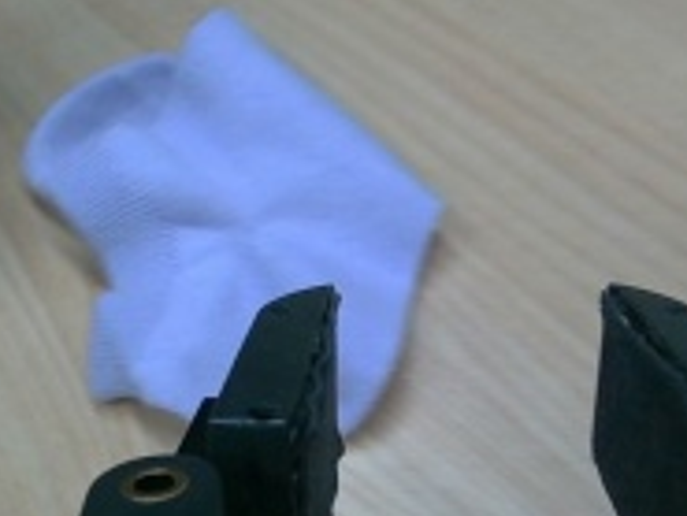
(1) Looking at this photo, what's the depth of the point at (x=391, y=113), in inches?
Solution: ~9.1 in
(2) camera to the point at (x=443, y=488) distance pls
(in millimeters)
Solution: ~156 mm
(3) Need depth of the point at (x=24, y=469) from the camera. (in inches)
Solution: ~6.8 in
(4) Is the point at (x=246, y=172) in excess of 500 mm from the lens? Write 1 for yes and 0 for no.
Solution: 0
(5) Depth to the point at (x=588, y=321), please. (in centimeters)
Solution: ~17.7 cm
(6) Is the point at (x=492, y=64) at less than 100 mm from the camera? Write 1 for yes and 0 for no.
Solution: 0
